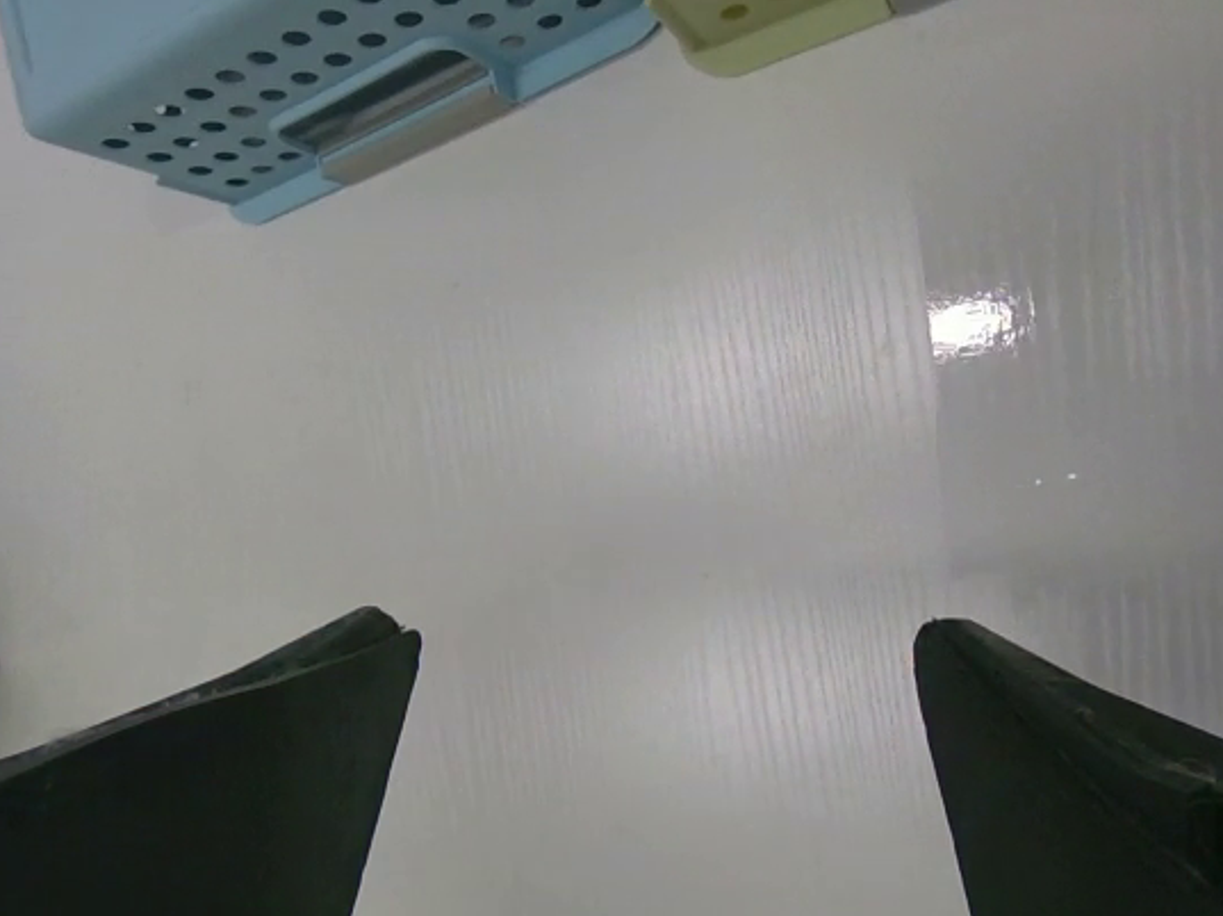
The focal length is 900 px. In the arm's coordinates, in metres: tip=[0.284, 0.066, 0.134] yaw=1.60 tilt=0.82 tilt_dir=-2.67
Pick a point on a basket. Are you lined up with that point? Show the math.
Basket: pixel (258, 92)
Where the gripper would land if it went straight down: (853, 520)
Error right in the image ≈ -0.182 m
Error up in the image ≈ 0.131 m
Image right, in the arm's axes = (cos(yaw), sin(yaw)) = (cos(1.60), sin(1.60)) = (-0.029, 1.000)
Image up, in the arm's axes = (-sin(yaw), cos(yaw)) = (-1.000, -0.029)
Move = error right · image right + error up · image up = -0.182 · (-0.029, 1.000) + 0.131 · (-1.000, -0.029) = (-0.126, -0.186) m
Goal = tip + move = (0.284, 0.066) + (-0.126, -0.186) = (0.158, -0.120) m
Length of the move = √((-0.126)² + (-0.186)²) = 0.225 m
Lined up (within 0.02 m)? 0.225 ≥ 0.02, so no
